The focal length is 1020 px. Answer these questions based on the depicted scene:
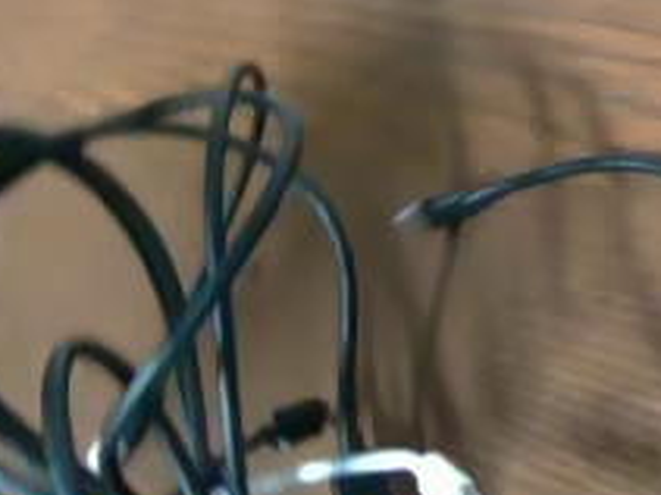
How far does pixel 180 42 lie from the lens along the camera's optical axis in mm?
485

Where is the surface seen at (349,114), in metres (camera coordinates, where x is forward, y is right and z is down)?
(0.367, 0.008, -0.048)

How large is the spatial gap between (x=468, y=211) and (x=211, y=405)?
11.4 cm

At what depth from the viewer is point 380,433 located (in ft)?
0.955

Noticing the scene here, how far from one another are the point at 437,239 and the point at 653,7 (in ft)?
0.306

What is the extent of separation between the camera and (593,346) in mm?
251

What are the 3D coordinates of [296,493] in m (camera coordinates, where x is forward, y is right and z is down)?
(0.305, -0.009, 0.073)

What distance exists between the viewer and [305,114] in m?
0.387

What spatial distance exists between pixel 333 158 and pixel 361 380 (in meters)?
0.092

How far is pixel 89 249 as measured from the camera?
460 mm

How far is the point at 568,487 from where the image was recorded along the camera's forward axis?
239 millimetres

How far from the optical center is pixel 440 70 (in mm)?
341

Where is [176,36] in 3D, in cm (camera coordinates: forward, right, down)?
(49.1, -7.0, -9.9)

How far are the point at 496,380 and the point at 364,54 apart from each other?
0.506 ft

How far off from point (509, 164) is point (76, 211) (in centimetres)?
25.1

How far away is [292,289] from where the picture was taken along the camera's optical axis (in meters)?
0.347

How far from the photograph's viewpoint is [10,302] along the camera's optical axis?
49.4cm
